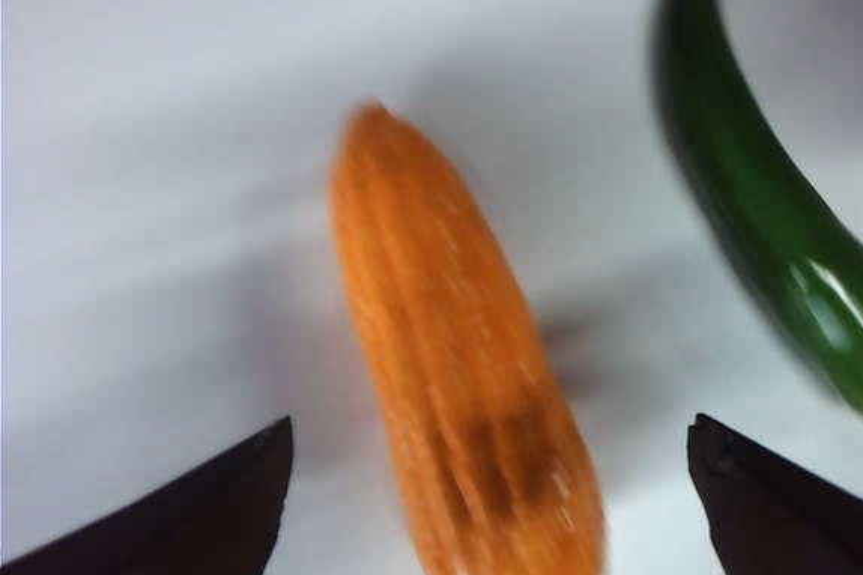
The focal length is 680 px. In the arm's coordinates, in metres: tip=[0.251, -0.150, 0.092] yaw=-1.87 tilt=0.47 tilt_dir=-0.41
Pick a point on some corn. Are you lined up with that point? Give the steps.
Corn: pixel (460, 393)
Spot straight below the gripper: (487, 432)
Gap right in the image ≈ -0.006 m
Gap up in the image ≈ 0.008 m
Image right, in the arm's axes = (cos(yaw), sin(yaw)) = (cos(-1.87), sin(-1.87)) = (-0.295, -0.956)
Image up, in the arm's axes = (-sin(yaw), cos(yaw)) = (0.956, -0.295)
Move = gap right * image right + gap up * image up = -0.006 * (-0.295, -0.956) + 0.008 * (0.956, -0.295) = (0.009, 0.003) m
Target = tip + move = (0.251, -0.150) + (0.009, 0.003) = (0.260, -0.147) m
Length of the move = sqrt(0.009^2 + 0.003^2) = 0.009 m
Lined up (within 0.02 m)? 0.009 < 0.02, so yes
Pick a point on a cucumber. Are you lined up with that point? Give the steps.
Cucumber: pixel (782, 225)
Spot straight below the gripper: (487, 432)
Gap right in the image ≈ 0.079 m
Gap up in the image ≈ 0.052 m
Image right, in the arm's axes = (cos(yaw), sin(yaw)) = (cos(-1.87), sin(-1.87)) = (-0.295, -0.956)
Image up, in the arm's axes = (-sin(yaw), cos(yaw)) = (0.956, -0.295)
Move = gap right * image right + gap up * image up = 0.079 * (-0.295, -0.956) + 0.052 * (0.956, -0.295) = (0.026, -0.091) m
Target = tip + move = (0.251, -0.150) + (0.026, -0.091) = (0.277, -0.241) m
Length of the move = sqrt(0.026^2 + (-0.091)^2) = 0.095 m
Lined up (within 0.02 m)? 0.095 >= 0.02, so no
